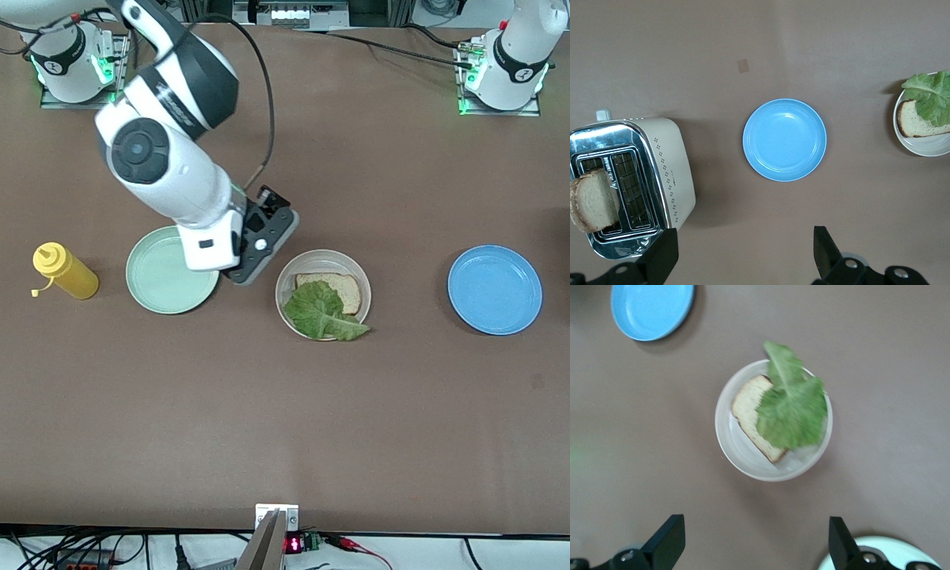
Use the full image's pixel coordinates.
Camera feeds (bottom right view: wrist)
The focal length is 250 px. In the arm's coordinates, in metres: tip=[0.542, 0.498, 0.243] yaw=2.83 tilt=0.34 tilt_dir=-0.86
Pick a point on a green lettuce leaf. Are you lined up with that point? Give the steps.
Green lettuce leaf: at (792, 410)
Spot straight below the gripper: (812, 478)
Error right in the picture ≈ -0.015 m
Error up in the picture ≈ 0.103 m
Picture right, in the arm's axes = (cos(yaw), sin(yaw)) = (cos(2.83), sin(2.83)) = (-0.952, 0.307)
Picture up, in the arm's axes = (-sin(yaw), cos(yaw)) = (-0.307, -0.952)
Move = error right × picture right + error up × picture up = -0.015 × (-0.952, 0.307) + 0.103 × (-0.307, -0.952) = (-0.017, -0.103) m
New position = tip + move = (0.542, 0.498) + (-0.017, -0.103) = (0.525, 0.395) m
Length of the move = √((-0.017)² + (-0.103)²) = 0.104 m
Lined up (within 0.02 m)? 0.104 ≥ 0.02, so no
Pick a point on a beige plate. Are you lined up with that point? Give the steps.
Beige plate: at (732, 451)
Spot straight below the gripper: (812, 478)
Error right in the picture ≈ -0.134 m
Error up in the picture ≈ 0.045 m
Picture right, in the arm's axes = (cos(yaw), sin(yaw)) = (cos(2.83), sin(2.83)) = (-0.952, 0.307)
Picture up, in the arm's axes = (-sin(yaw), cos(yaw)) = (-0.307, -0.952)
Move = error right × picture right + error up × picture up = -0.134 × (-0.952, 0.307) + 0.045 × (-0.307, -0.952) = (0.114, -0.084) m
New position = tip + move = (0.542, 0.498) + (0.114, -0.084) = (0.656, 0.414) m
Length of the move = √(0.114² + (-0.084)²) = 0.142 m
Lined up (within 0.02 m)? 0.142 ≥ 0.02, so no
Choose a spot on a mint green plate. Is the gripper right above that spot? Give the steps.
Mint green plate: at (899, 551)
Spot straight below the gripper: (812, 478)
Error right in the picture ≈ 0.123 m
Error up in the picture ≈ -0.098 m
Picture right, in the arm's axes = (cos(yaw), sin(yaw)) = (cos(2.83), sin(2.83)) = (-0.952, 0.307)
Picture up, in the arm's axes = (-sin(yaw), cos(yaw)) = (-0.307, -0.952)
Move = error right × picture right + error up × picture up = 0.123 × (-0.952, 0.307) + (-0.098) × (-0.307, -0.952) = (-0.087, 0.131) m
New position = tip + move = (0.542, 0.498) + (-0.087, 0.131) = (0.455, 0.629) m
Length of the move = √((-0.087)² + 0.131²) = 0.157 m
Lined up (within 0.02 m)? 0.157 ≥ 0.02, so no
